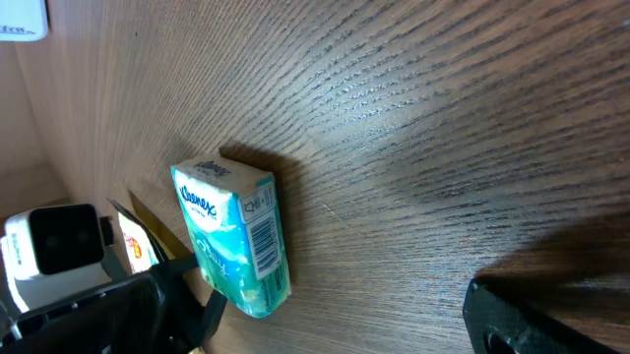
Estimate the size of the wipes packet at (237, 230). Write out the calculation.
Actual size ≈ 7.9 cm
Endpoints: (217, 156), (261, 317)
Apparent size = √((261 - 217)² + (317 - 156)²) = 167 px
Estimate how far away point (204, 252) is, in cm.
15.9
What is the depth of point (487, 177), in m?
0.08
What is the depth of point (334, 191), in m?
0.12
